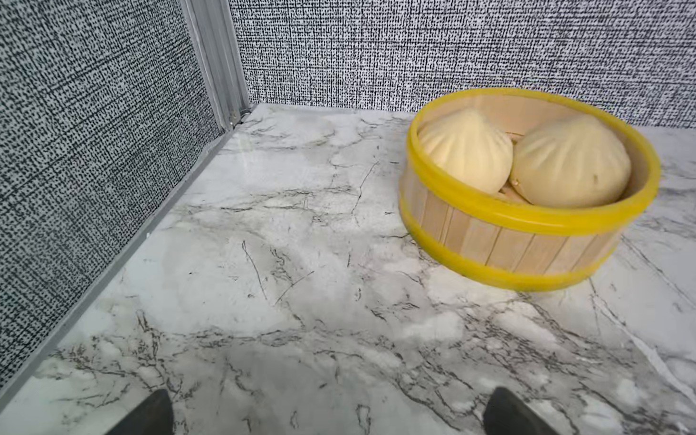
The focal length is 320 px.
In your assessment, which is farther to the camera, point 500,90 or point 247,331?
point 500,90

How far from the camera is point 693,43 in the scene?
36.7 centimetres

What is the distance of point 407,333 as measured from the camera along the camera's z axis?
20.7 centimetres

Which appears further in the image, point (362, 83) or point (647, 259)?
point (362, 83)

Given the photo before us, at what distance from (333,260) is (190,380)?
12.2 centimetres

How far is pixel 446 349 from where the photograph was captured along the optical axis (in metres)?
0.200

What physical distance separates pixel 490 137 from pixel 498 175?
2.7 centimetres

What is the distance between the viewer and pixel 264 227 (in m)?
0.274

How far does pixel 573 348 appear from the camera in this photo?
0.201 meters

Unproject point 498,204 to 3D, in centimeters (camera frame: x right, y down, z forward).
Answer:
(8.8, -0.7, 19.5)

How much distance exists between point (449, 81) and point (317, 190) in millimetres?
242

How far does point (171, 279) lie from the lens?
0.236m

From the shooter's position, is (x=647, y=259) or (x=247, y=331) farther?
(x=647, y=259)

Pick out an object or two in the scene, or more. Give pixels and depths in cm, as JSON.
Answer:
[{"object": "yellow steamer basket", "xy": [498, 238], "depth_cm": 20.6}]

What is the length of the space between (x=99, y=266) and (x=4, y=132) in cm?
13.5

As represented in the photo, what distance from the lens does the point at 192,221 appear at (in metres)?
0.282

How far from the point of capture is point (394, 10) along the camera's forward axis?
1.288ft

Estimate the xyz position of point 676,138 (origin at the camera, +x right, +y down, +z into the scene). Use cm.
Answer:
(34.1, -7.7, 36.1)
